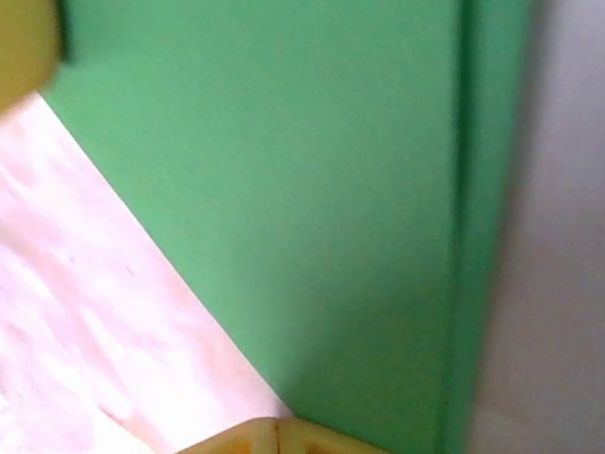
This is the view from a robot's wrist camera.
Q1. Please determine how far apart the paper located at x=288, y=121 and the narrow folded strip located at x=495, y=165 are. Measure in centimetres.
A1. 2.4 cm

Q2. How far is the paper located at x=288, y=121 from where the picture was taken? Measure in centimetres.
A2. 6.8 cm

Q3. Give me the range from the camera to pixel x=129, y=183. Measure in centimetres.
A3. 8.9 cm

